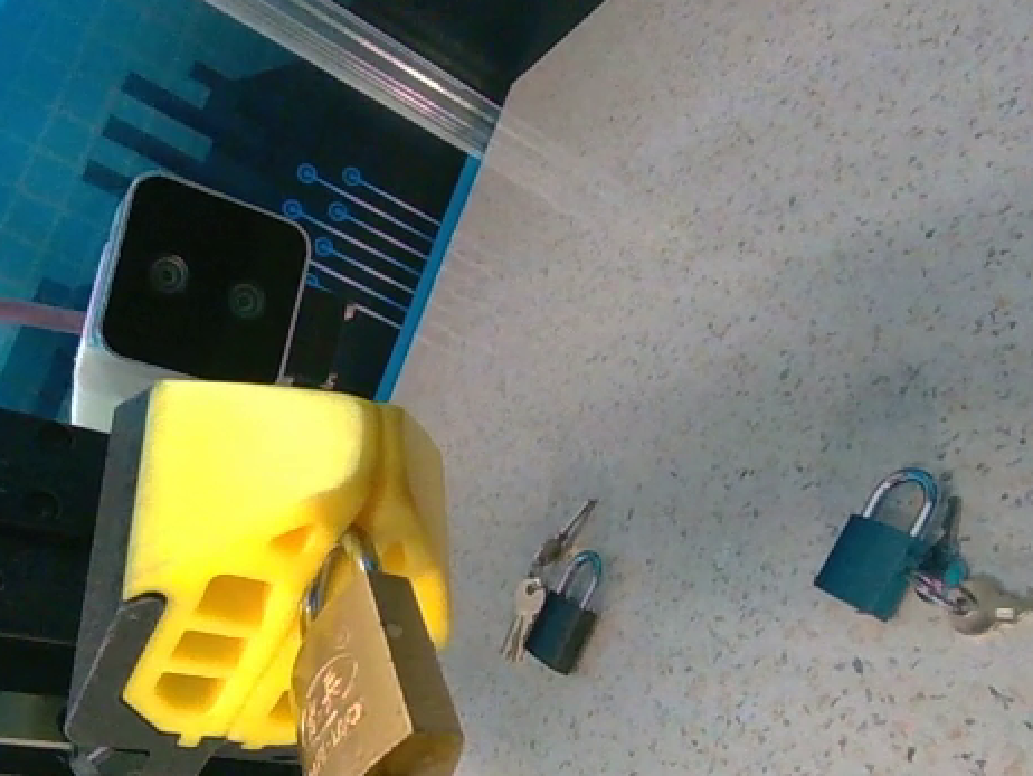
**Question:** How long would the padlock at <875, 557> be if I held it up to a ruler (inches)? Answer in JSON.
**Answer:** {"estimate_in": 1.7}

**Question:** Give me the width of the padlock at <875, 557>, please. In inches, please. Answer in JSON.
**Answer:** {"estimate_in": 0.9}

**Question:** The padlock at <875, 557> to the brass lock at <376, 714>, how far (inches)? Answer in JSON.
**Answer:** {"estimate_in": 7.8}

